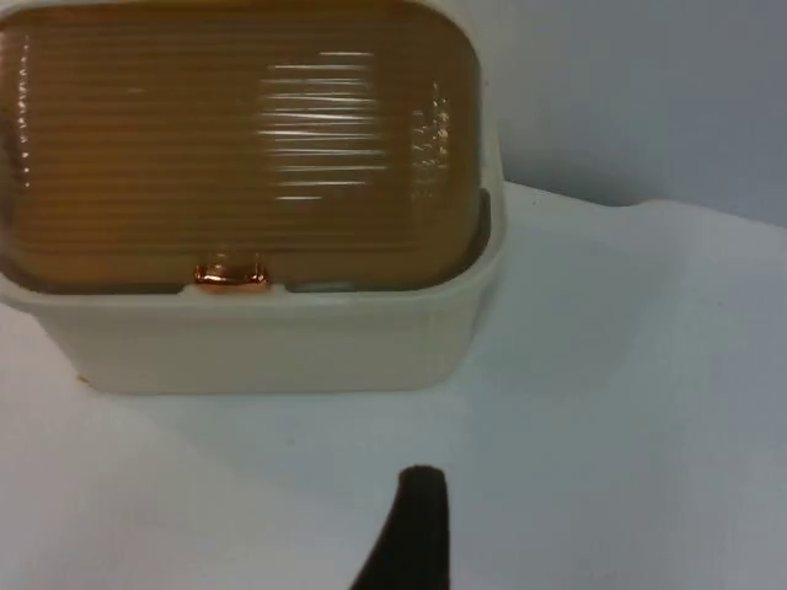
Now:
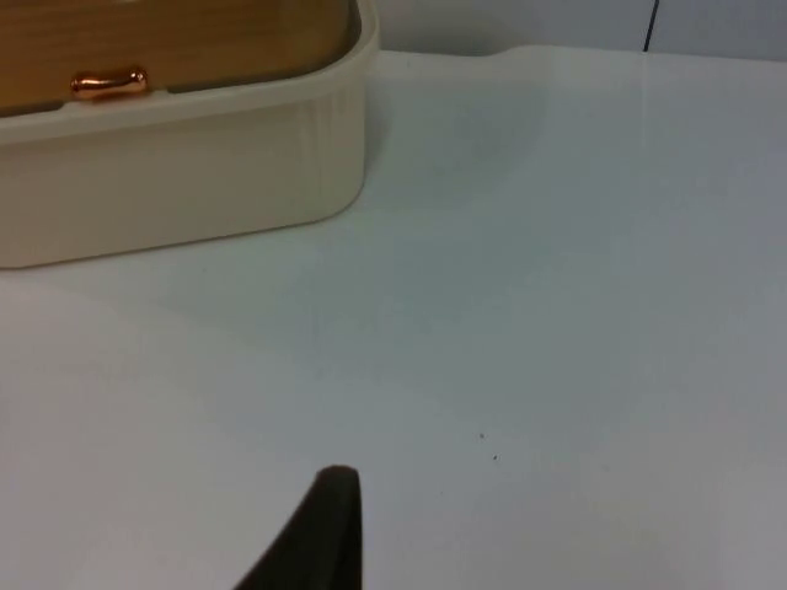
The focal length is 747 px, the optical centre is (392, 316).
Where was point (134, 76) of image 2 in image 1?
[255, 278]
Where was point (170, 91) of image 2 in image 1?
[289, 289]
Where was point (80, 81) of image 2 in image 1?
[202, 276]
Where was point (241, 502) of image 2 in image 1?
out of view
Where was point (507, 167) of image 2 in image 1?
[619, 354]
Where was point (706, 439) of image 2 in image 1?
out of view
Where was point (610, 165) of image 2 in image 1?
[732, 372]
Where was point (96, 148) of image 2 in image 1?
[209, 325]
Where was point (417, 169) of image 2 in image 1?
[524, 338]
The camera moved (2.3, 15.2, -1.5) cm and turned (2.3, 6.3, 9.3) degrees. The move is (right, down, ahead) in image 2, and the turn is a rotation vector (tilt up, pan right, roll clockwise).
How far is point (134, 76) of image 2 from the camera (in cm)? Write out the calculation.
In image 1: (255, 278)
Lens distortion: small
Corrected for the turn = (255, 278) rotated by (-2.3, -6.3, -9.3) degrees = (166, 337)
Parallax in y = 337 - 76 = 261 px
Pixels from centre = 337 - 316 = 21 px
Depth = (focal length * move down - pixels from centre * move ahead) / parallax = (747 * 15.2 - 21 * (-1.5)) / 261 = (11354.4 - (-31.5)) / 261 = 11385.9 / 261 = 43.6 cm
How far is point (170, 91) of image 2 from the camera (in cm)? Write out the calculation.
In image 1: (289, 289)
Lens distortion: small
Corrected for the turn = (289, 289) rotated by (-2.3, -6.3, -9.3) degrees = (203, 343)
Parallax in y = 343 - 91 = 252 px
Pixels from centre = 343 - 316 = 27 px
Depth = (focal length * move down - pixels from centre * move ahead) / parallax = (747 * 15.2 - 27 * (-1.5)) / 252 = (11354.4 - (-40.5)) / 252 = 11394.9 / 252 = 45.2 cm
